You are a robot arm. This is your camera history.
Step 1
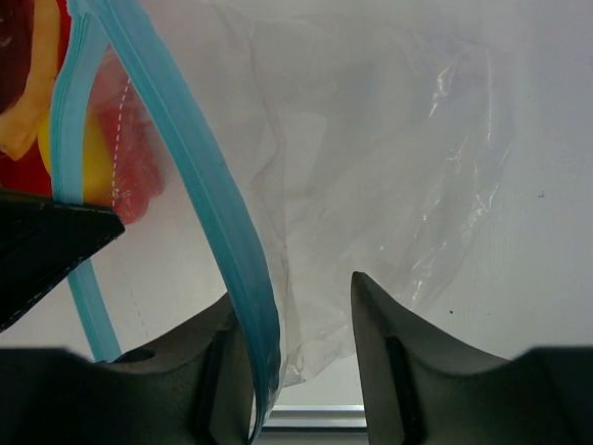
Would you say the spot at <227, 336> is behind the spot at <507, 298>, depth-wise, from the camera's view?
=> No
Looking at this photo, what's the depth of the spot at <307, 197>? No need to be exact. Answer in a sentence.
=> The camera is separated from the spot at <307, 197> by 34 cm.
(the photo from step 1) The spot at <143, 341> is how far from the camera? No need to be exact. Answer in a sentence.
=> The z-distance from the camera to the spot at <143, 341> is 38 cm.
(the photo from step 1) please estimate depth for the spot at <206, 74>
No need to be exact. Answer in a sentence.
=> From the lens, the spot at <206, 74> is about 34 cm away.
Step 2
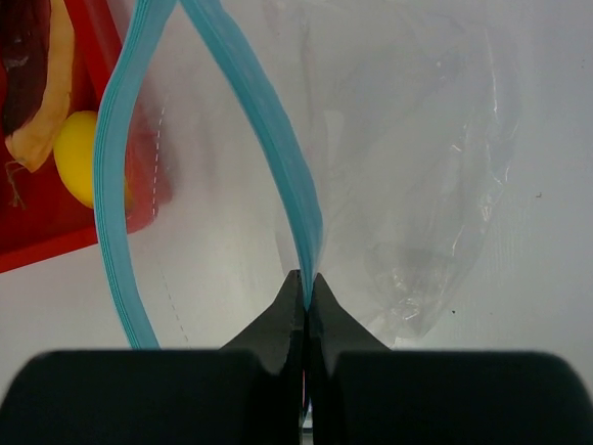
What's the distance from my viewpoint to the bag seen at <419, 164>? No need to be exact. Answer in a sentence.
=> Relative to the camera, the bag seen at <419, 164> sits at a depth of 34 cm.
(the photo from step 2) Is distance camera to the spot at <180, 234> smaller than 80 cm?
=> Yes
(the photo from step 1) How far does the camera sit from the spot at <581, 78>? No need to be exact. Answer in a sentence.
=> Along the camera's viewing axis, the spot at <581, 78> is 30 cm out.
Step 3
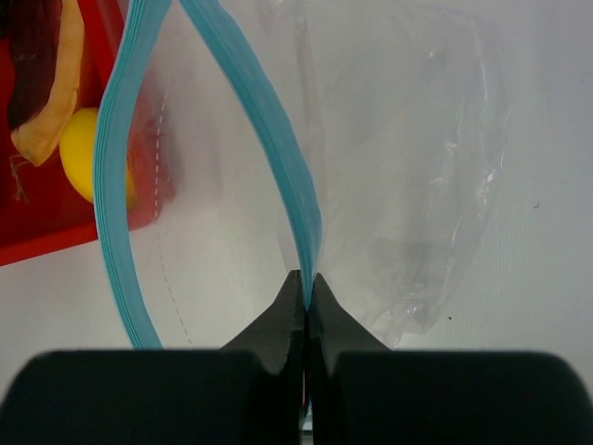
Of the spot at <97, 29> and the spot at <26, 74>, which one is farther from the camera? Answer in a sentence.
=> Comparing how far the spot at <26, 74> and the spot at <97, 29> are from the camera, the farther is the spot at <26, 74>.
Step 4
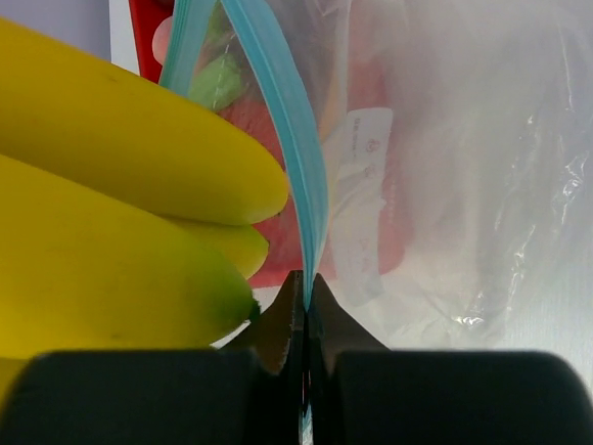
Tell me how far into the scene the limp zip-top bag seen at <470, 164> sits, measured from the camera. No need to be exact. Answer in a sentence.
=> The distance from the camera to the limp zip-top bag seen at <470, 164> is 33 cm.
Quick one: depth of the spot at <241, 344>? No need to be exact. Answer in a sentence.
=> The estimated depth of the spot at <241, 344> from the camera is 8 cm.
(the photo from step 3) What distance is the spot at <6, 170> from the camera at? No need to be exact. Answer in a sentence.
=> The spot at <6, 170> has a depth from the camera of 38 cm.
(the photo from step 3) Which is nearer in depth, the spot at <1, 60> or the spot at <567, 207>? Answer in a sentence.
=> Looking at the spot at <1, 60> and the spot at <567, 207>, what sits nearer the lens is the spot at <567, 207>.
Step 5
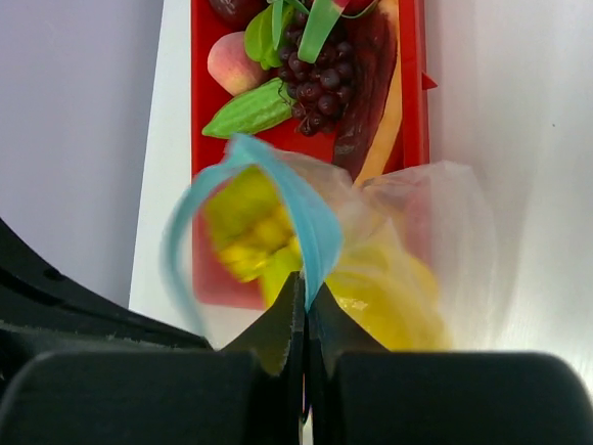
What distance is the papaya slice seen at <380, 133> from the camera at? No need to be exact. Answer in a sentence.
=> Seen from the camera, the papaya slice seen at <380, 133> lies at a depth of 39 cm.
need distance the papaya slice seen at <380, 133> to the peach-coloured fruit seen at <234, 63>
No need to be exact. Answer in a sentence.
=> A straight line from the papaya slice seen at <380, 133> to the peach-coloured fruit seen at <234, 63> would be 20 cm long.
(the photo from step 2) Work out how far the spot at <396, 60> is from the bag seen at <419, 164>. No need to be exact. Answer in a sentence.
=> The segment joining the spot at <396, 60> and the bag seen at <419, 164> has a length of 9 cm.
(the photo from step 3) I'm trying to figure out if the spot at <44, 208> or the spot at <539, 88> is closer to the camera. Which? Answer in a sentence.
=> Between the spot at <539, 88> and the spot at <44, 208>, the nearer to the camera turns out to be the spot at <539, 88>.
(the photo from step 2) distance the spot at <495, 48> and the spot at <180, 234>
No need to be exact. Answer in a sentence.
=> Measured point to point, the spot at <495, 48> and the spot at <180, 234> are 31 cm apart.
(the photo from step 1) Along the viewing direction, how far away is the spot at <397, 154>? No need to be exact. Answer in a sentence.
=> The spot at <397, 154> appears at a camera distance of 33 cm.
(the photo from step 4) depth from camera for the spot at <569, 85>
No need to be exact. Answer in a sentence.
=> The distance between the lens and the spot at <569, 85> is 28 cm.
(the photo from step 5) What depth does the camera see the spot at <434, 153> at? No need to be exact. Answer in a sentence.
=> The range from the camera to the spot at <434, 153> is 39 cm.
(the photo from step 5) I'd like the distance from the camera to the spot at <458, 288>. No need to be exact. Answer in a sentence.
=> The distance from the camera to the spot at <458, 288> is 34 cm.
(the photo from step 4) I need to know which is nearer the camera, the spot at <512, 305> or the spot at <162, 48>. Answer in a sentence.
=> Of the spot at <512, 305> and the spot at <162, 48>, the shallower in depth is the spot at <512, 305>.
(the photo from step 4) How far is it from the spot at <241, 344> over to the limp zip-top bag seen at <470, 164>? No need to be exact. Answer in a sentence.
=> As the crow flies, the spot at <241, 344> to the limp zip-top bag seen at <470, 164> is 31 cm.
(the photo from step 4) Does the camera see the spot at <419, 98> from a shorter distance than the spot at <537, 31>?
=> No
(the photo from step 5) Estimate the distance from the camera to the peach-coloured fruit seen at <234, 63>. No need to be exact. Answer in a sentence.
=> The distance from the camera to the peach-coloured fruit seen at <234, 63> is 47 cm.
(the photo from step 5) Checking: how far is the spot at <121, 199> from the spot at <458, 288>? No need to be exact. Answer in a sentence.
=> The direct distance between the spot at <121, 199> and the spot at <458, 288> works out to 62 cm.
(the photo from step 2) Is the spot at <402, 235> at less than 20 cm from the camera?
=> No
